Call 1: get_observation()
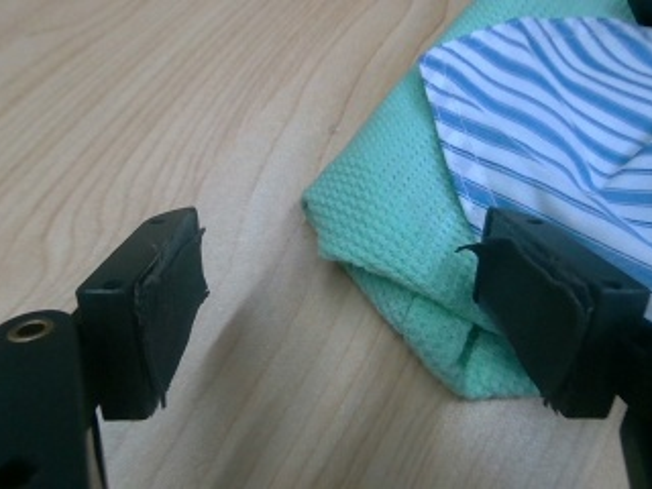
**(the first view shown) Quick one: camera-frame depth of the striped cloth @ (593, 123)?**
141 mm

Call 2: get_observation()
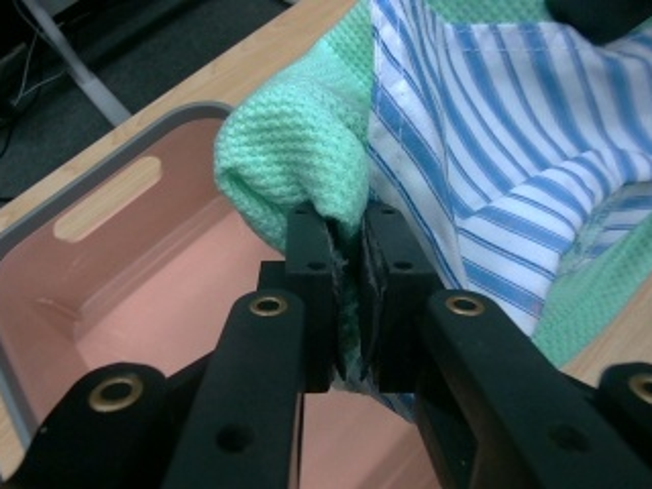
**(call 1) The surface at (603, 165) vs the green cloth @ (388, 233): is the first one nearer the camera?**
No

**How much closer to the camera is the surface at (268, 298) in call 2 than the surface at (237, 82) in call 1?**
84 mm

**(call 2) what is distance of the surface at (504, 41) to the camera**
121 mm

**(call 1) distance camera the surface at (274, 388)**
109 mm

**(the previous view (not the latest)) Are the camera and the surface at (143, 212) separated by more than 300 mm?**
No

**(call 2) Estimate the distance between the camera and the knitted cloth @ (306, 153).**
89 mm

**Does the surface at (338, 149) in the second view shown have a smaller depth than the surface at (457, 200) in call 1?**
Yes

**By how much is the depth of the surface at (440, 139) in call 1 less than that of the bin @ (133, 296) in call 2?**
204 mm

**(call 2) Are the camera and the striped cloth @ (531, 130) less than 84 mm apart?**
No

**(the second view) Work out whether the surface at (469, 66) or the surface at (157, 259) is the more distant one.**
The surface at (157, 259)

